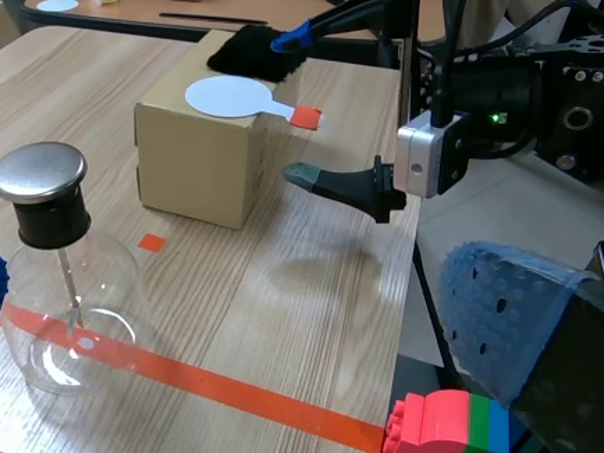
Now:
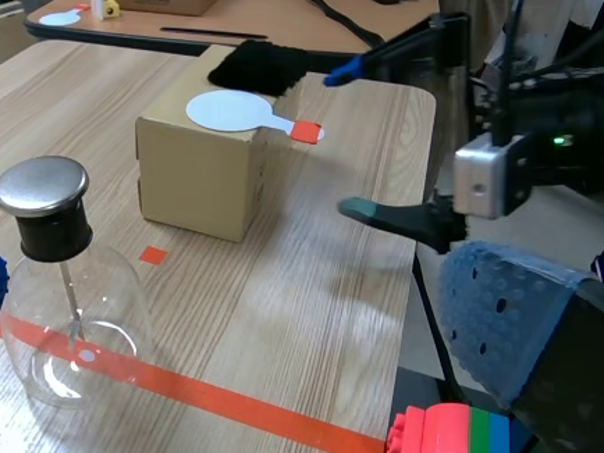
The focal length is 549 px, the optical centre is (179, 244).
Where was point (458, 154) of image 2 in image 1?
moved
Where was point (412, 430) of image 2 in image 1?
[412, 416]
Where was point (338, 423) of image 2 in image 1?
[338, 409]
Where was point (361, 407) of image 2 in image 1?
[360, 394]
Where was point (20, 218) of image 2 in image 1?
[17, 205]
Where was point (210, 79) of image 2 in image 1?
[209, 65]
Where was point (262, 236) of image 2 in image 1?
[262, 223]
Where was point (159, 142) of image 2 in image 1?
[158, 128]
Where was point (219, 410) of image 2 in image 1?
[218, 397]
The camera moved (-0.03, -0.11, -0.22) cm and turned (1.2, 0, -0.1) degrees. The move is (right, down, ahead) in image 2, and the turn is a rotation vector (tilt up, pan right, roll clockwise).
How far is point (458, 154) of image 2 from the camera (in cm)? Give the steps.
Same point in image 1: it moved, so can't triangulate
Depth by eye ≈ 32.2 cm
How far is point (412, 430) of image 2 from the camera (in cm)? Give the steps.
Same point in image 1: (412, 416)
Lens distortion: small
Without the rotation = (412, 416) rotated by (-1.2, 0, 0.1) degrees = (413, 429)
Parallax in x = 413 − 412 = 1 px, too small to triangulate
Depth by eye ≈ 30.6 cm
